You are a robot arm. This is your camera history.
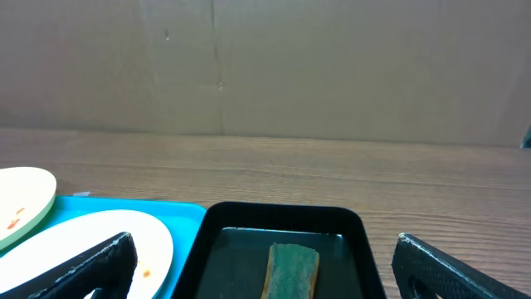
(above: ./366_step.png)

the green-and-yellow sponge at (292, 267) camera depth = 270 mm.
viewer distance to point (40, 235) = 321 mm.
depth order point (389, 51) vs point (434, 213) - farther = Point (389, 51).
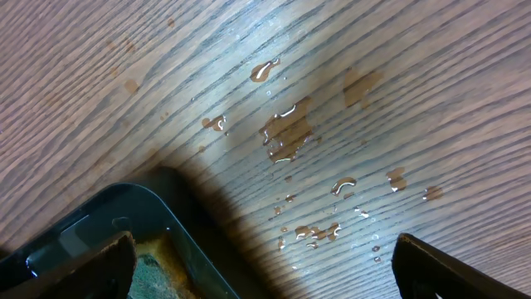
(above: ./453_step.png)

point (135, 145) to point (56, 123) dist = 61 mm.
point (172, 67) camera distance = 173 mm.
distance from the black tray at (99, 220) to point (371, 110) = 219 mm.
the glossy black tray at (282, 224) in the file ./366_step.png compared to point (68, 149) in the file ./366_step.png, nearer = The glossy black tray at (282, 224) in the file ./366_step.png.
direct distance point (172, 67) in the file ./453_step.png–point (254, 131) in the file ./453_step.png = 67 mm.
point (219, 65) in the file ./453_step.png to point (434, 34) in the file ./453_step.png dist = 127 mm.
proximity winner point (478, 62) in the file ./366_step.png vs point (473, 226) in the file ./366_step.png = Point (473, 226) in the file ./366_step.png.
